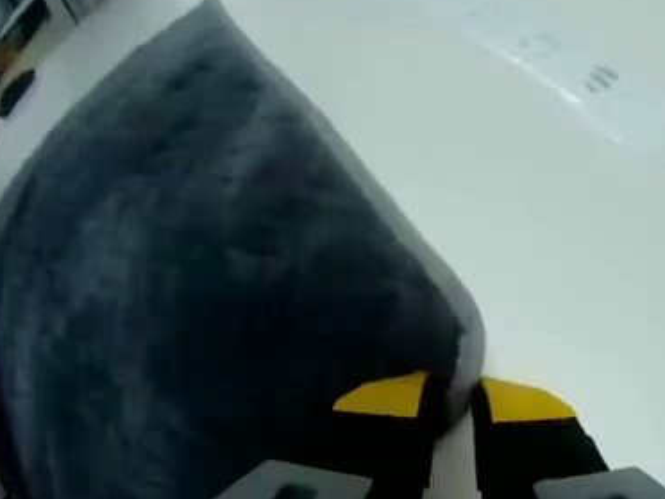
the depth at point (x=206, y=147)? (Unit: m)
It's 0.189 metres away.
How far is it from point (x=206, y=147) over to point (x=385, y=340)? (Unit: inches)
Around 5.3 inches.
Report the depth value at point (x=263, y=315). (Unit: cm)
Looks like 14.2 centimetres.
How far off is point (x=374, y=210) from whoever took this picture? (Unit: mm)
148 millimetres from the camera.
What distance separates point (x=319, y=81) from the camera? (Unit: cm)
The camera is 20.4 centimetres from point (x=319, y=81).
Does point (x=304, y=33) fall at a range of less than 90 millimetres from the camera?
No
